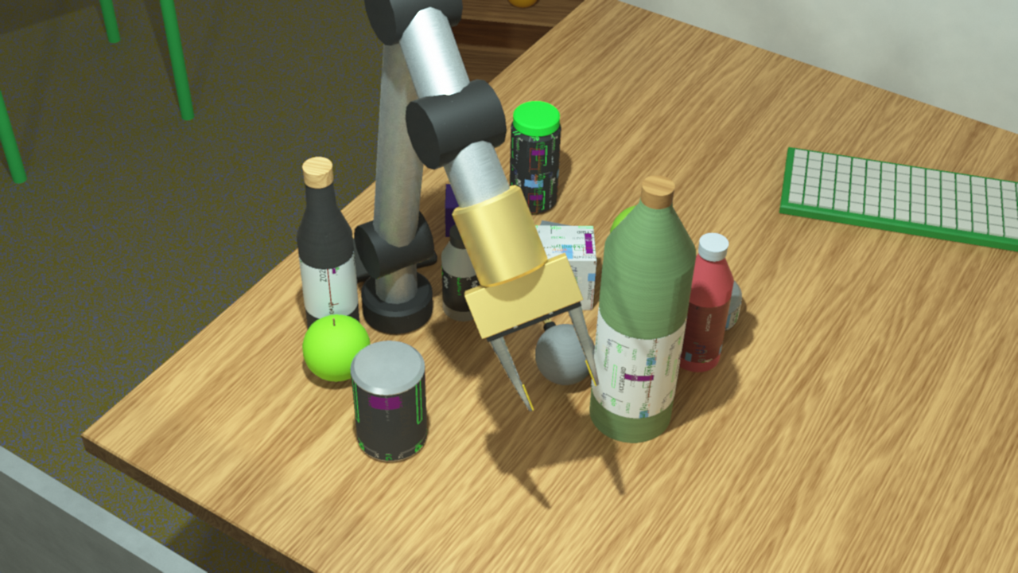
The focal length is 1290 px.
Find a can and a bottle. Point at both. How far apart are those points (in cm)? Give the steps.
Can: at (390, 400), depth ≈ 126.5 cm
Bottle: at (325, 248), depth ≈ 135.8 cm
Difference in the image plane ≈ 17.0 cm
Depth difference = 135.8 - 126.5 = 9.3 cm
Distance = sqrt(difference in the image plane^2 + depth difference^2) = sqrt(17.0^2 + 9.3^2) = 19.4 cm
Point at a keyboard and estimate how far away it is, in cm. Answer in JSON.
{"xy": [901, 198], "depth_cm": 164.0}
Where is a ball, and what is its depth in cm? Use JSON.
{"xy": [561, 356], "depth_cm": 137.1}
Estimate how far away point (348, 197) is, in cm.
263.2
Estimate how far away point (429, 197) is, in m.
1.65
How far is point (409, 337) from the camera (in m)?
1.47
